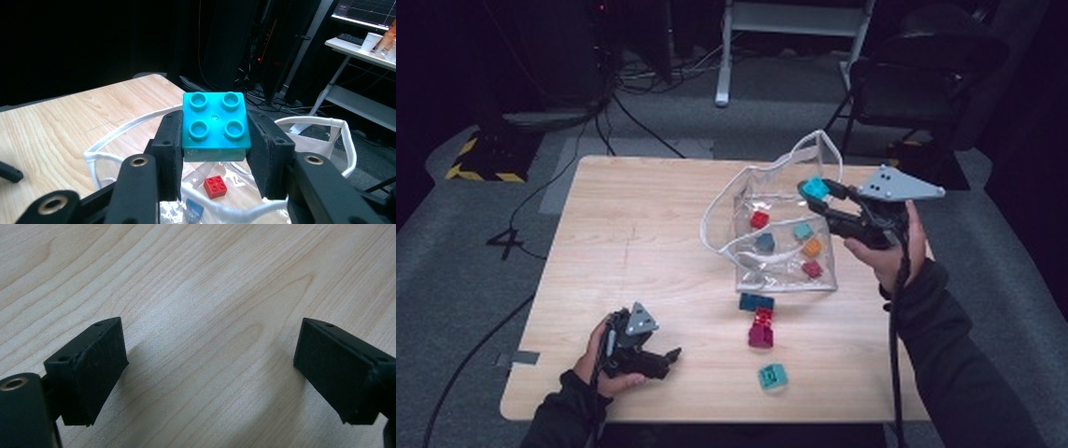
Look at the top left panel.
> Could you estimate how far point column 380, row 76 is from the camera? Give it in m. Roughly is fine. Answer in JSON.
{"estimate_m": 1.6}
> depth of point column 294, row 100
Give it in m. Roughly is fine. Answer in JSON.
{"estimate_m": 2.1}
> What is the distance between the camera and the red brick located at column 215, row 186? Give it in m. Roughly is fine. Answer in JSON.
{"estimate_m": 0.4}
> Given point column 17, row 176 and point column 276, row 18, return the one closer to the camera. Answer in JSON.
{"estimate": "point column 17, row 176"}
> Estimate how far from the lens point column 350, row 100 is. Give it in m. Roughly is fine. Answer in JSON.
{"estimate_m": 1.7}
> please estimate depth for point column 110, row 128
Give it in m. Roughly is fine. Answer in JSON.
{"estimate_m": 0.5}
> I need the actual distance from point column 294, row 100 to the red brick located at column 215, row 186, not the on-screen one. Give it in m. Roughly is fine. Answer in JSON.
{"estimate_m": 2.0}
